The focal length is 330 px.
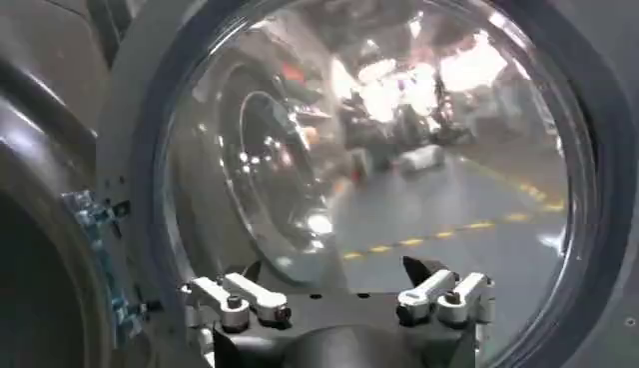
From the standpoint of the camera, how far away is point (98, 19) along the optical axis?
0.43 metres

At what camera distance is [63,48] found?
36.5 centimetres

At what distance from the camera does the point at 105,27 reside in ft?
1.41

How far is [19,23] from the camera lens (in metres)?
0.33
